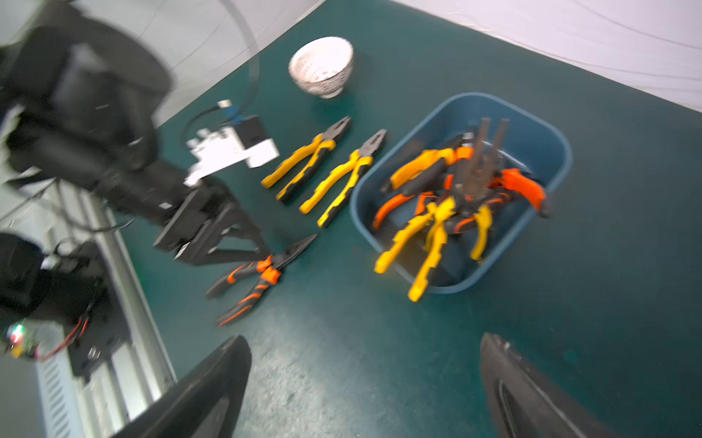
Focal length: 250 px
Align with the heaped pliers near (269,266): left or right?
left

How far forward until the jaws are level with the heaped pliers near (269,266)? Answer in centimeters. A rough figure will do. Digits only.
21

